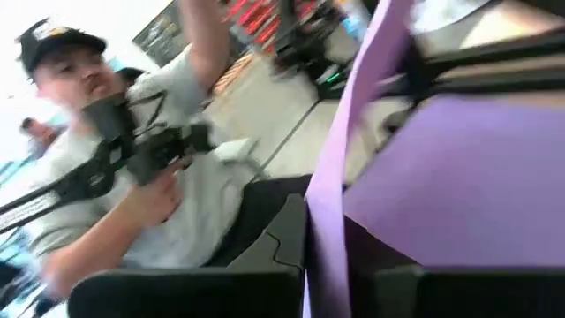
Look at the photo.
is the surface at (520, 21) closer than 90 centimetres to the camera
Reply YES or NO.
YES.
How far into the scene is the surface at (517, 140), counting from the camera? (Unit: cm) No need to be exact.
Approximately 28 centimetres.
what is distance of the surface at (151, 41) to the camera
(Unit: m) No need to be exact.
Approximately 3.02 metres.
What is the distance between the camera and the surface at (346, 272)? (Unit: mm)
Approximately 62 millimetres.
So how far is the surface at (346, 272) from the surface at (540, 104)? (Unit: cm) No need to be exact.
Approximately 34 centimetres.
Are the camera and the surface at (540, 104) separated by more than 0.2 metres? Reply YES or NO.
YES.
